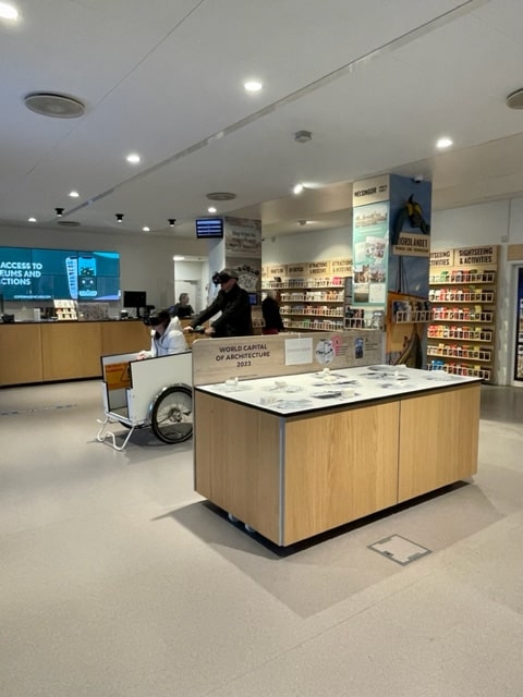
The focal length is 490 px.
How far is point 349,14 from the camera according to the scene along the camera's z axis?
8.45ft

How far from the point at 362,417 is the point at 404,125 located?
2.68 metres

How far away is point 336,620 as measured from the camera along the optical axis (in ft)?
7.63

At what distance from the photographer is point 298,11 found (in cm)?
255

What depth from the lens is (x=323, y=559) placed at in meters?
2.88

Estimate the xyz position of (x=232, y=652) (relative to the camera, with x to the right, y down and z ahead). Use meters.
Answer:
(-0.12, 1.30, 2.11)

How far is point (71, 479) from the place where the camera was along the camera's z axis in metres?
4.15

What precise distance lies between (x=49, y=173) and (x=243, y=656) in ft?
18.6

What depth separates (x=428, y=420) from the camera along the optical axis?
11.7 ft

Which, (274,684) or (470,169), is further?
(470,169)

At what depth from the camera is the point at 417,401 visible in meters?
3.48

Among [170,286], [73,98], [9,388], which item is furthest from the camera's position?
[170,286]

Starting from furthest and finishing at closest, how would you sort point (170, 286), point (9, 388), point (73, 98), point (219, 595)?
point (170, 286) > point (9, 388) > point (73, 98) > point (219, 595)

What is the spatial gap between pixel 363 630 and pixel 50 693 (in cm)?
133

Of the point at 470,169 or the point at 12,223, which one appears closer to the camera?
the point at 470,169

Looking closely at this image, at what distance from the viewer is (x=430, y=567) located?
278 centimetres

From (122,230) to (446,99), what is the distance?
8396 mm

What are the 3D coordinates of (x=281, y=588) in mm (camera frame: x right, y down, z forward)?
(105, 1256, 2580)

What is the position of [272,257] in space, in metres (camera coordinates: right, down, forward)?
(0.31, -2.44, 13.23)

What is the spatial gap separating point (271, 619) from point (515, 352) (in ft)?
24.7

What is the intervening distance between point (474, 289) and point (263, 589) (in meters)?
7.55

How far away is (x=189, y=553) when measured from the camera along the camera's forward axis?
2943 millimetres

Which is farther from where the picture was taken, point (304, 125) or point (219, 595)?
point (304, 125)
